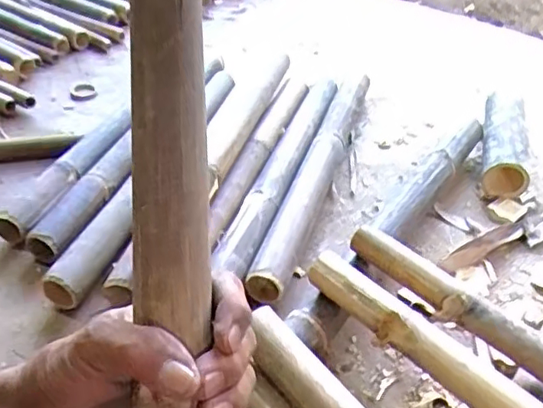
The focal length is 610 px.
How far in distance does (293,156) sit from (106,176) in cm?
30.3

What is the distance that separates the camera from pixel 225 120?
1007mm

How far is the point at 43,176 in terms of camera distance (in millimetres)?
930

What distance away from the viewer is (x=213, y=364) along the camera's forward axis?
314mm

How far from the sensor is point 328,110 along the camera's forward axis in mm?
1129

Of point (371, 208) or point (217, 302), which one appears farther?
point (371, 208)

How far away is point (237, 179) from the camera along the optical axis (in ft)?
3.041

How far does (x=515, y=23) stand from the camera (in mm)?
2097

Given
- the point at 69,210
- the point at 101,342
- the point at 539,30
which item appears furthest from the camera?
the point at 539,30

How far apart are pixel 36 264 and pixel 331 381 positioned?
1.508 feet

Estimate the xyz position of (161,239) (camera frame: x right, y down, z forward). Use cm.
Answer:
(-5.8, 1.9, 32.3)

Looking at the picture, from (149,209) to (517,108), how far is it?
38.33 inches

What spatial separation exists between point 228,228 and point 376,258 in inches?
8.26

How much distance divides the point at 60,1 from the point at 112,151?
0.711 metres

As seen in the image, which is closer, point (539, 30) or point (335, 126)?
point (335, 126)

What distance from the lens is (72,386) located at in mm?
321

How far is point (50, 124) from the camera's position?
116.1 centimetres

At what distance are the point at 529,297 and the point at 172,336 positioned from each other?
0.684 m

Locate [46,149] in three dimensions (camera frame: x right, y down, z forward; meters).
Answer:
(-0.387, -0.093, 1.029)

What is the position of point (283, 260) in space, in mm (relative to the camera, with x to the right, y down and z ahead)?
(16, 74, 803)

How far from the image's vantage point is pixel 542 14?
7.039ft

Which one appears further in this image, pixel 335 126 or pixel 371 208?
pixel 335 126

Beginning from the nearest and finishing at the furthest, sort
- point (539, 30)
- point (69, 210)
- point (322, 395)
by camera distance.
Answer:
point (322, 395) → point (69, 210) → point (539, 30)
